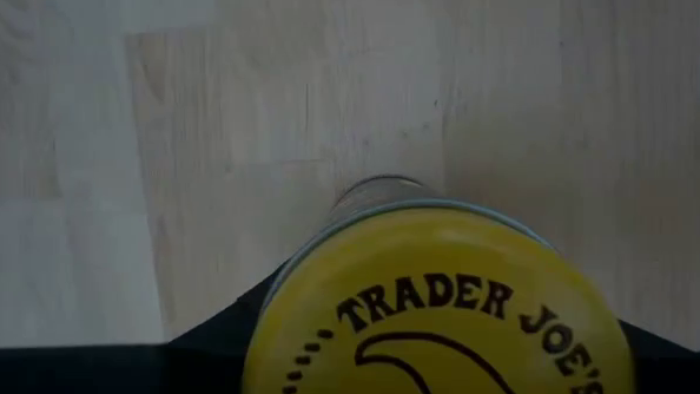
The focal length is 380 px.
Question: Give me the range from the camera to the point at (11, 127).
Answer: 18.0 cm

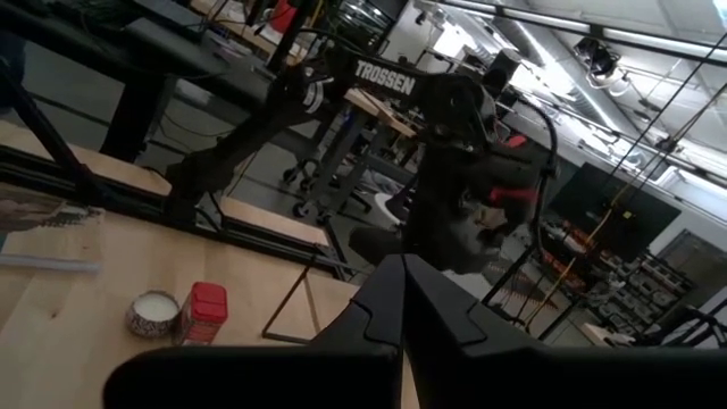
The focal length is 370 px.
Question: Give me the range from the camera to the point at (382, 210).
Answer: 203.5 cm

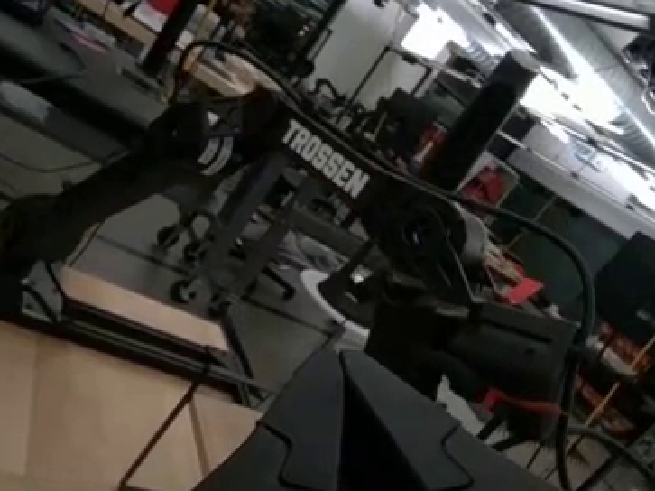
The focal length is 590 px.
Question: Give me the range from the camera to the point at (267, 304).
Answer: 341.4 cm

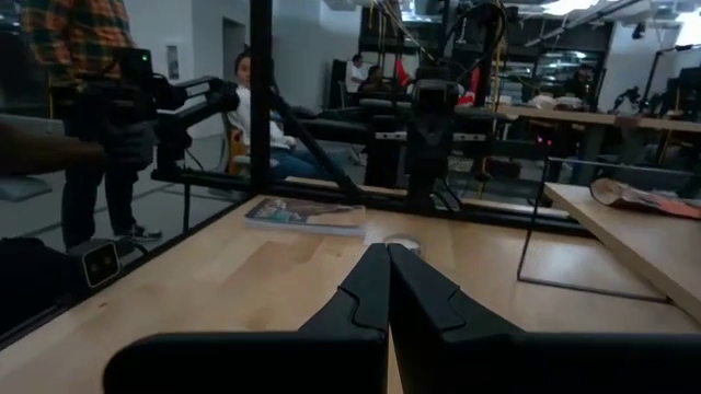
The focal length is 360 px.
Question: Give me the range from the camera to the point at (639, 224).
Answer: 34.4 cm

